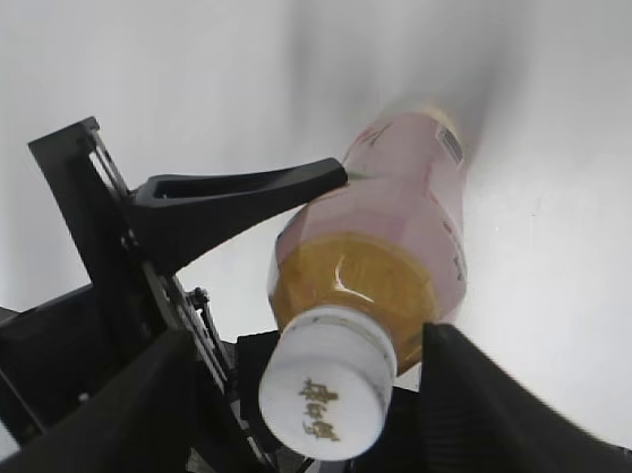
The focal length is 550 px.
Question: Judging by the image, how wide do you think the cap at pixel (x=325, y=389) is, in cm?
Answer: The breadth of the cap at pixel (x=325, y=389) is about 3.0 centimeters.

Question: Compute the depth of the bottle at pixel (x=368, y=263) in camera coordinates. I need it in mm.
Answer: The range from the camera to the bottle at pixel (x=368, y=263) is 161 millimeters.

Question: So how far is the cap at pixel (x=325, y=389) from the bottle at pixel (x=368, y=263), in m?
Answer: Straight-line distance, the cap at pixel (x=325, y=389) to the bottle at pixel (x=368, y=263): 0.046 meters.

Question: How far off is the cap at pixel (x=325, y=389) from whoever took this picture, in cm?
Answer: The range from the camera to the cap at pixel (x=325, y=389) is 12.9 centimeters.

